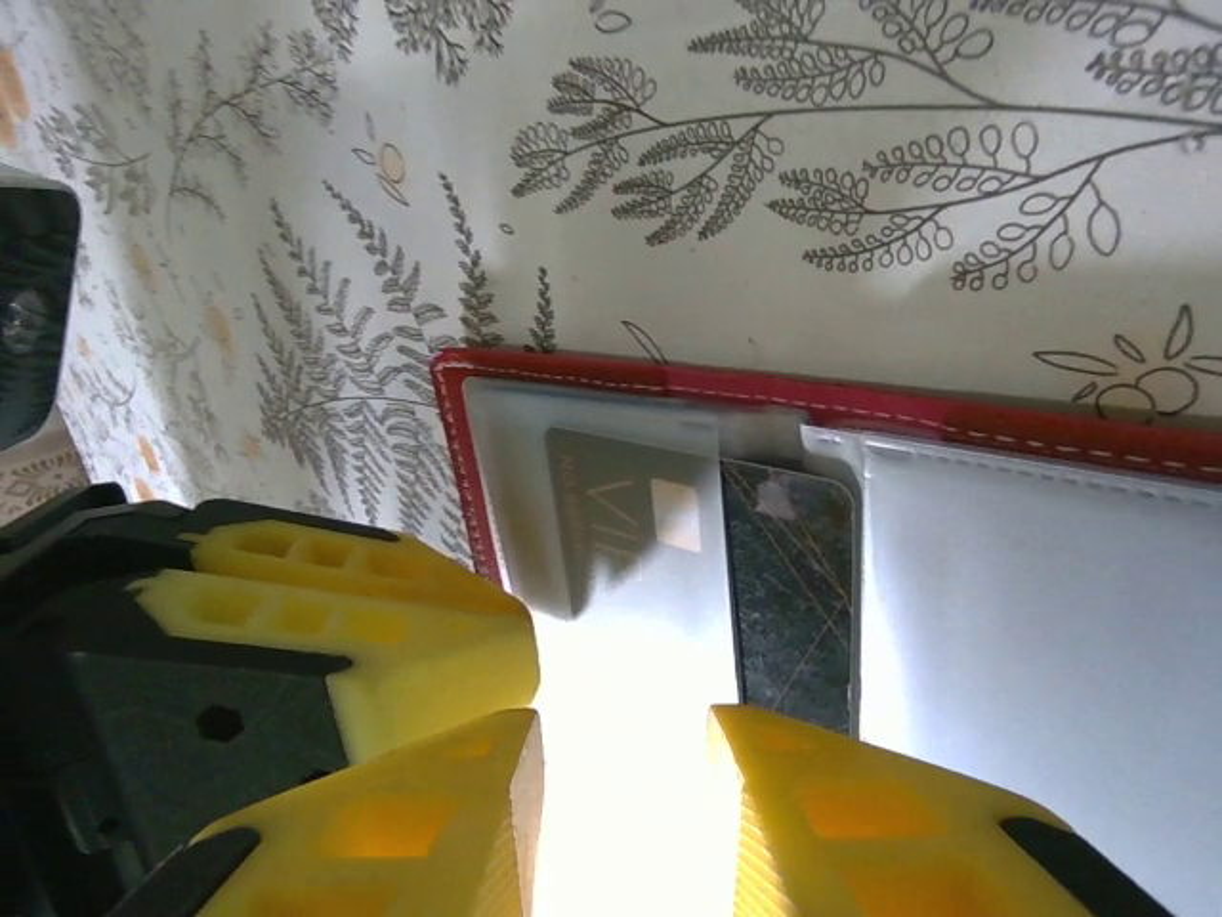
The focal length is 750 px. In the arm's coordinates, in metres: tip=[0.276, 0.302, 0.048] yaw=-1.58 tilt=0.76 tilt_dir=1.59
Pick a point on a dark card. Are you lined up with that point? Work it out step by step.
Dark card: at (791, 524)
Spot straight below the gripper: (752, 632)
Gap right in the image ~ 0.004 m
Gap up in the image ~ 0.021 m
Image right, in the arm's axes = (cos(yaw), sin(yaw)) = (cos(-1.58), sin(-1.58)) = (-0.009, -1.000)
Image up, in the arm's axes = (-sin(yaw), cos(yaw)) = (1.000, -0.009)
Move = gap right * image right + gap up * image up = 0.004 * (-0.009, -1.000) + 0.021 * (1.000, -0.009) = (0.021, -0.004) m
Goal = tip + move = (0.276, 0.302) + (0.021, -0.004) = (0.297, 0.298) m
Distance to move = sqrt(0.021**2 + (-0.004)**2) = 0.021 m
Lined up (within 0.02 m)? 0.021 >= 0.02, so no
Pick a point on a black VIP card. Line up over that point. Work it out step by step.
Black VIP card: at (631, 505)
Spot straight below the gripper: (752, 632)
Gap right in the image ~ -0.023 m
Gap up in the image ~ 0.014 m
Image right, in the arm's axes = (cos(yaw), sin(yaw)) = (cos(-1.58), sin(-1.58)) = (-0.009, -1.000)
Image up, in the arm's axes = (-sin(yaw), cos(yaw)) = (1.000, -0.009)
Move = gap right * image right + gap up * image up = -0.023 * (-0.009, -1.000) + 0.014 * (1.000, -0.009) = (0.014, 0.023) m
Goal = tip + move = (0.276, 0.302) + (0.014, 0.023) = (0.290, 0.325) m
Distance to move = sqrt(0.014**2 + 0.023**2) = 0.027 m
Lined up already (within 0.02 m)? 0.027 >= 0.02, so no
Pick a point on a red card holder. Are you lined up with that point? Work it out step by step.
Red card holder: at (846, 405)
Spot straight below the gripper: (752, 632)
Gap right in the image ~ 0.007 m
Gap up in the image ~ 0.036 m
Image right, in the arm's axes = (cos(yaw), sin(yaw)) = (cos(-1.58), sin(-1.58)) = (-0.009, -1.000)
Image up, in the arm's axes = (-sin(yaw), cos(yaw)) = (1.000, -0.009)
Move = gap right * image right + gap up * image up = 0.007 * (-0.009, -1.000) + 0.036 * (1.000, -0.009) = (0.036, -0.007) m
Goal = tip + move = (0.276, 0.302) + (0.036, -0.007) = (0.312, 0.295) m
Distance to move = sqrt(0.036**2 + (-0.007)**2) = 0.037 m
Lined up (within 0.02 m)? 0.037 >= 0.02, so no
